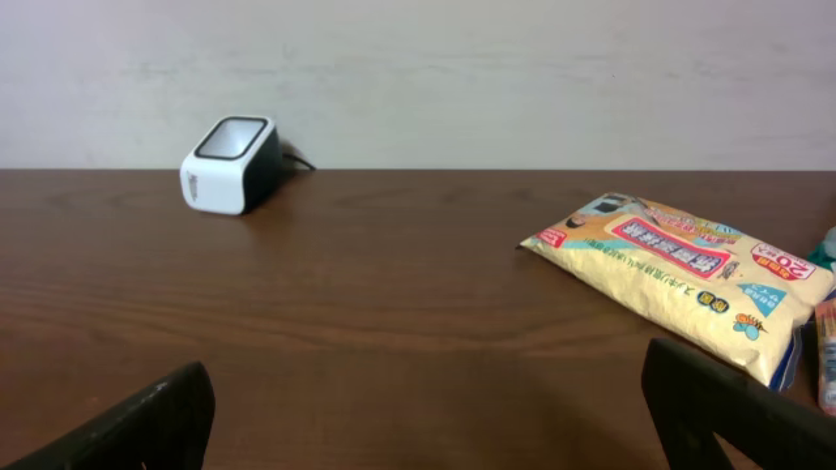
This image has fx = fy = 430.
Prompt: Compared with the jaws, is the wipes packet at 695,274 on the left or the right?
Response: right

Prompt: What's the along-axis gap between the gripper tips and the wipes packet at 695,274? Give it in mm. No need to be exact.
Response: 212 mm

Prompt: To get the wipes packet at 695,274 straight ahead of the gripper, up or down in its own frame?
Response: down

